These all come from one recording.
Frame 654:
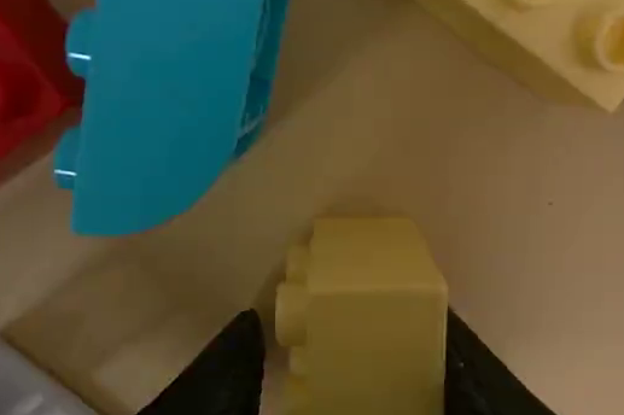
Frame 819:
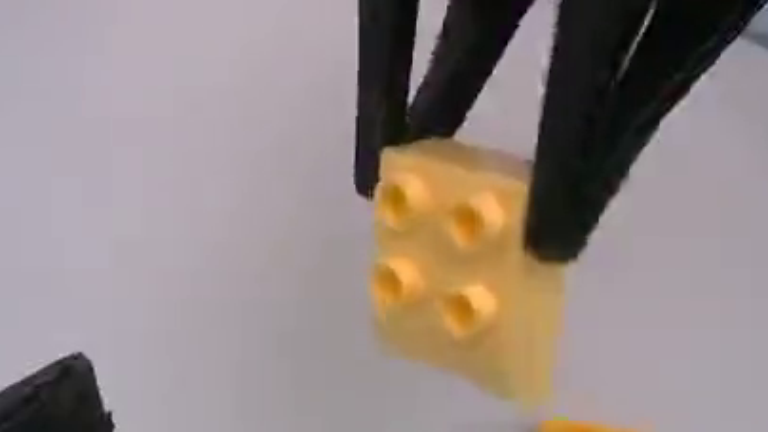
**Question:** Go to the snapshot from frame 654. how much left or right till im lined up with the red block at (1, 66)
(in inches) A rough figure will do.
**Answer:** 2 to the left

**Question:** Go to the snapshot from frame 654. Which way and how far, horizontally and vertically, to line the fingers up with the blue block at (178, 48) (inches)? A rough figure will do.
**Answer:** 1 to the left, 2 up

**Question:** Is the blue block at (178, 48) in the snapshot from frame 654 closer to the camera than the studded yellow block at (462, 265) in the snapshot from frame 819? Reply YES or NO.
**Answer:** YES

